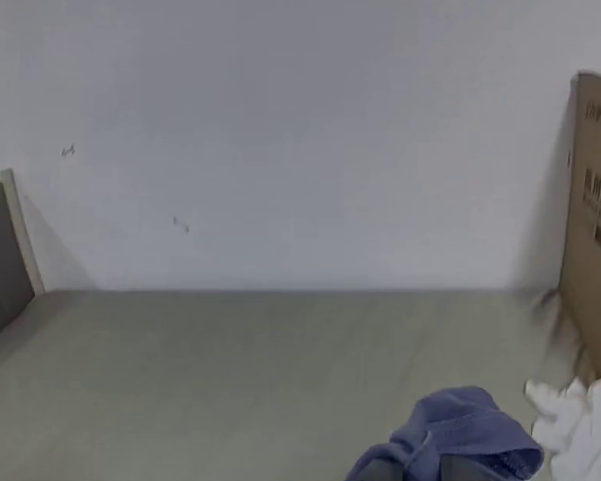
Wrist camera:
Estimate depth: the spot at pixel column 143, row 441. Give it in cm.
63.9cm
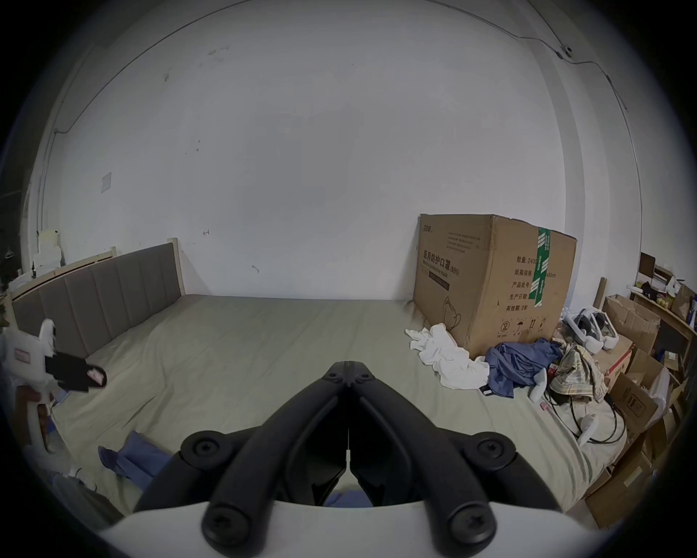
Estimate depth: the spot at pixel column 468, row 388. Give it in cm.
48.0cm
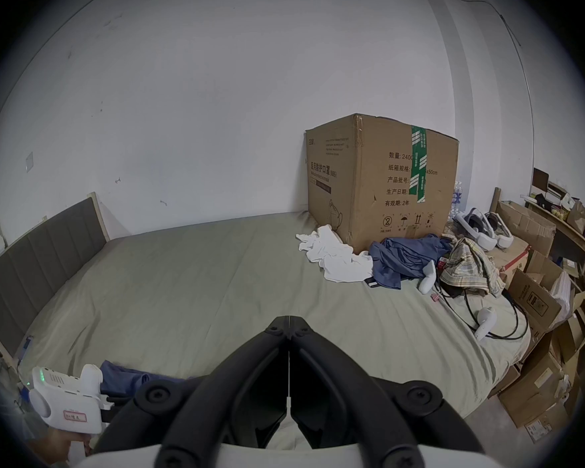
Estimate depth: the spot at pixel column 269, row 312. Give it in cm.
45.7cm
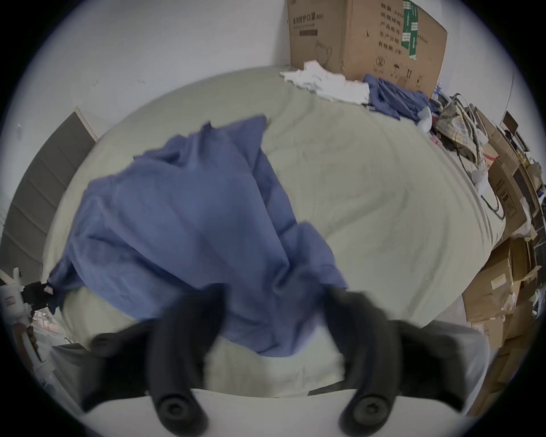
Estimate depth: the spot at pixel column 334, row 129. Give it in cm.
25.9cm
